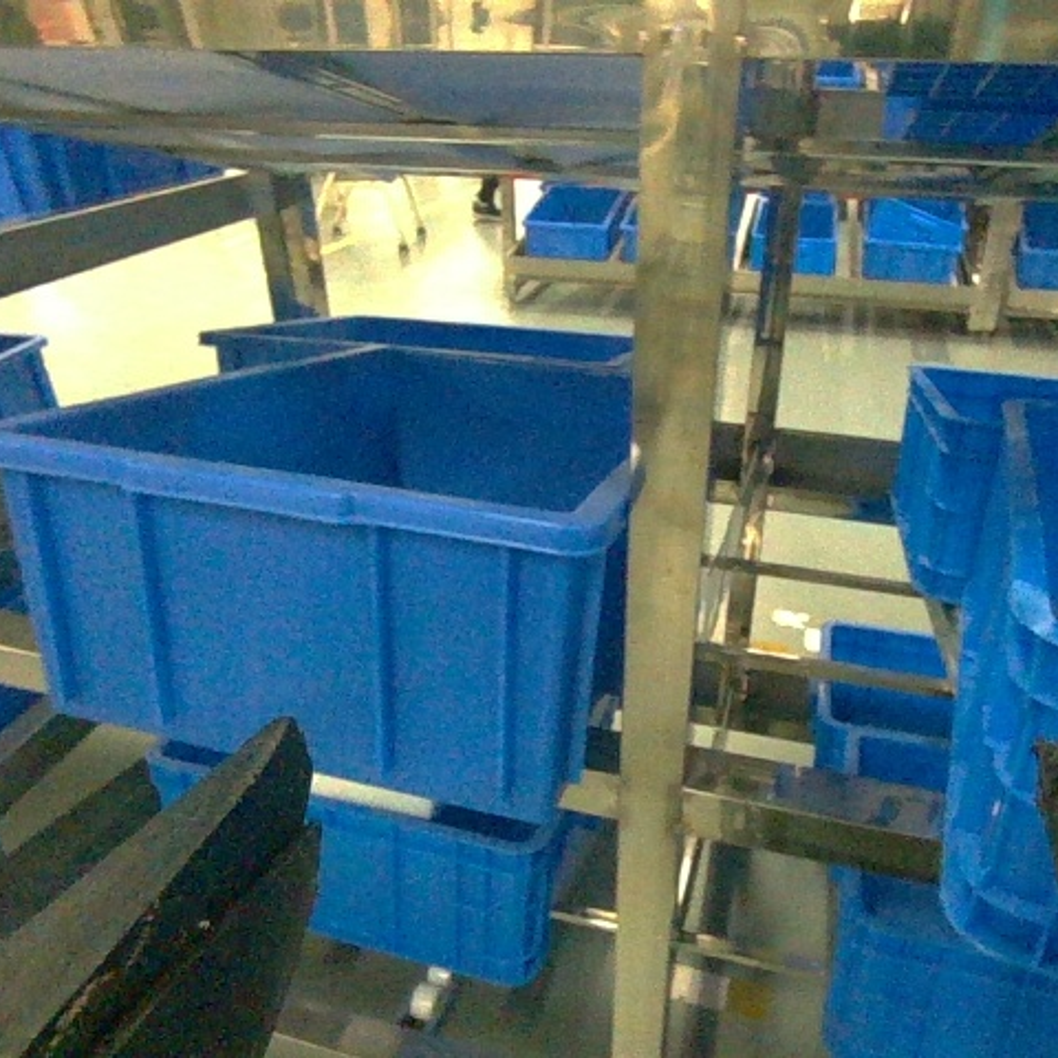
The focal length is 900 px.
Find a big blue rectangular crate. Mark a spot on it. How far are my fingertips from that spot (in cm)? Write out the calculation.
Where the fingertips would meet: pixel (686, 750), depth ≈ 10.0 cm
Big blue rectangular crate: pixel (241, 560), depth ≈ 44.9 cm
Ahead = object depth - fingertip depth = 44.9 - 10.0 = 34.9 cm
Right of the fingertips ≈ -19.4 cm
Down from the fingertips ≈ -1.6 cm
Straight-line distance = sqrt(ahead^2 + right^2 + down^2) = sqrt(34.9^2 + (-19.4)^2 + (-1.6)^2) = 40.0 cm
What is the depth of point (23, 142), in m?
0.931
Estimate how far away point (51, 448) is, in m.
0.449
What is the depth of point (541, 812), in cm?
46.3
